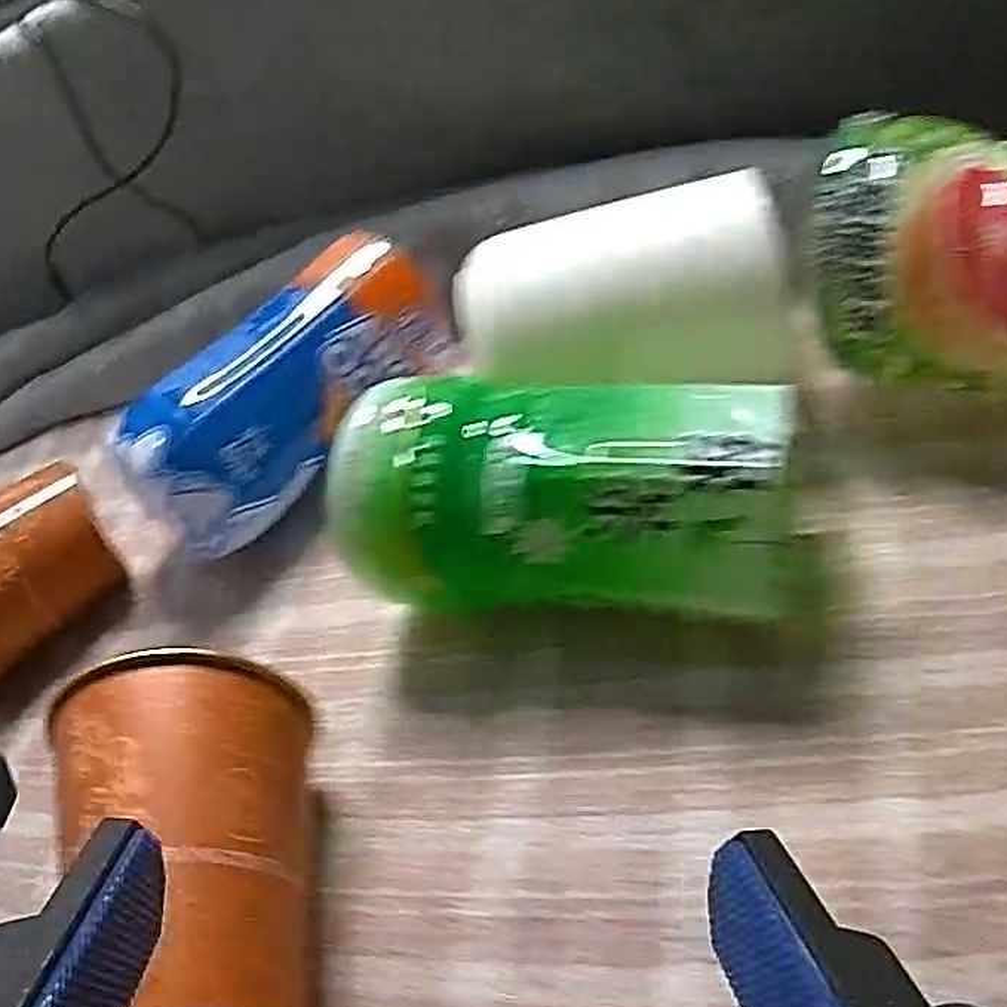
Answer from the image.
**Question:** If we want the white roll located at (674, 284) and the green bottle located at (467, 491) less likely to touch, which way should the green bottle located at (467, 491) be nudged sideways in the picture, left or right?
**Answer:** left

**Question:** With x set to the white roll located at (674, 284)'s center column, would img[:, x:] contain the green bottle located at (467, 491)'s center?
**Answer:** no

